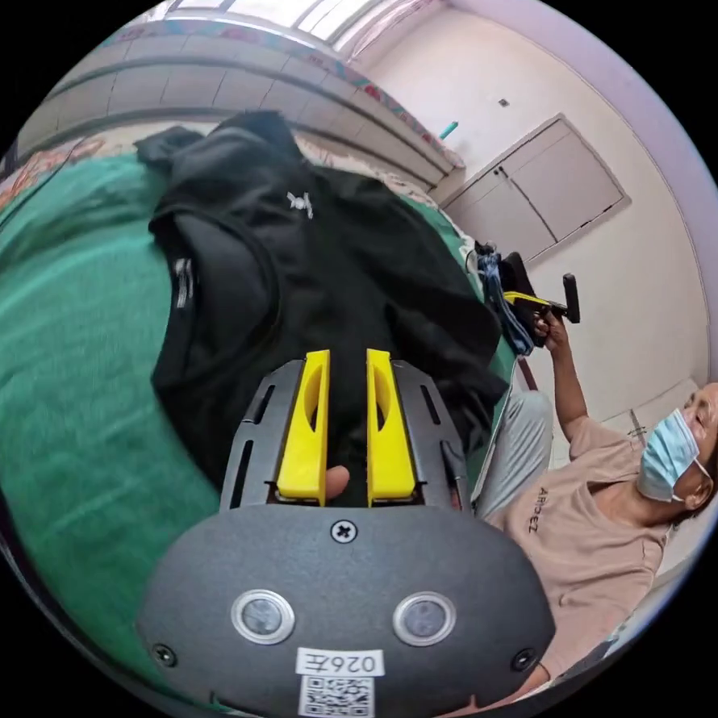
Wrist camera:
Which is further off, the spot at pixel x=490, y=215 or the spot at pixel x=279, y=501? Tell me briefly.
the spot at pixel x=490, y=215

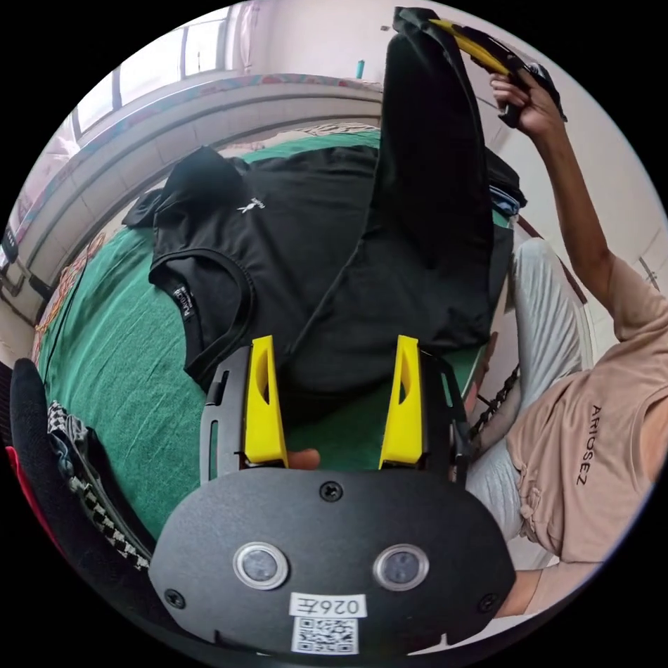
Which is further off, the spot at pixel x=222, y=340 or the spot at pixel x=497, y=258? Tell me briefly.
the spot at pixel x=497, y=258

